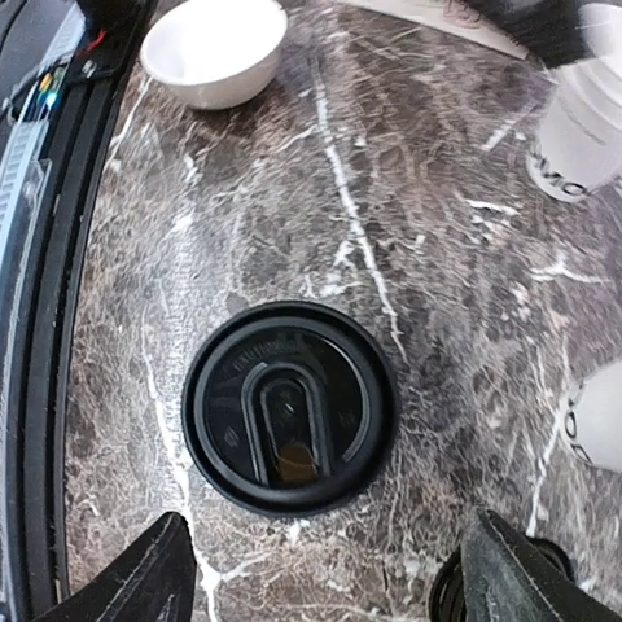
Question: Suppose the robot wants the low white bowl at (x=214, y=51) to leave its view as fast as possible. Should it rotate the camera right or left?
Answer: right

Question: To slide the low white bowl at (x=214, y=51) toward the centre of the photo, which side of it should you push on, right or left?
Answer: left

